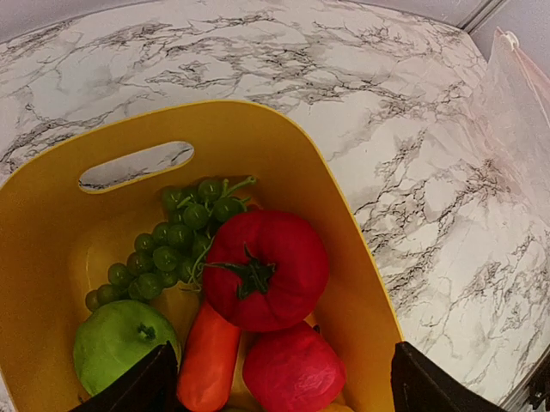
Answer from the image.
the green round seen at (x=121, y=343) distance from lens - 14.0cm.
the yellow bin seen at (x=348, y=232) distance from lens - 16.2cm.
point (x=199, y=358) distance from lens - 18.2cm.
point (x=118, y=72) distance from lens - 26.8cm.
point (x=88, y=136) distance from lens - 13.2cm.
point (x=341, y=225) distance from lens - 16.6cm.
